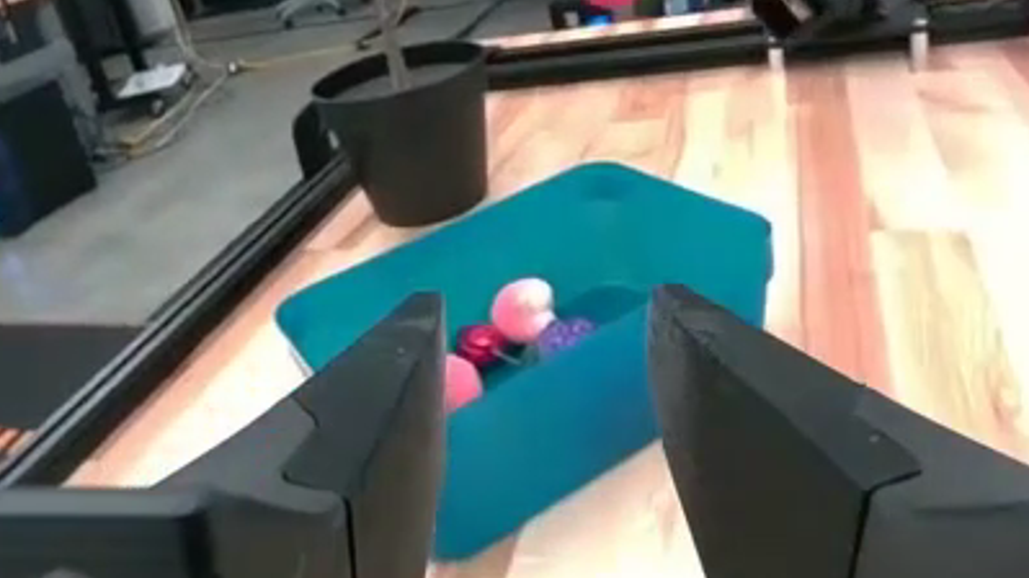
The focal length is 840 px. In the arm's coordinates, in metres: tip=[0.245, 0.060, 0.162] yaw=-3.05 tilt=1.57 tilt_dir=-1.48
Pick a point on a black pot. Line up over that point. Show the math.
Black pot: pixel (408, 130)
Spot straight below the gripper: below the image
Offset right in the image ~ -0.063 m
Offset up in the image ~ 0.415 m
Image right, in the arm's axes = (cos(yaw), sin(yaw)) = (cos(-3.05), sin(-3.05)) = (-0.996, -0.091)
Image up, in the arm's axes = (-sin(yaw), cos(yaw)) = (0.091, -0.996)
Move = offset right * image right + offset up * image up = -0.063 * (-0.996, -0.091) + 0.415 * (0.091, -0.996) = (0.101, -0.408) m
New position = tip + move = (0.245, 0.060) + (0.101, -0.408) = (0.346, -0.348) m
Distance to move = sqrt(0.101**2 + (-0.408)**2) = 0.420 m
Lined up before moving (within 0.02 m)? 0.420 >= 0.02, so no
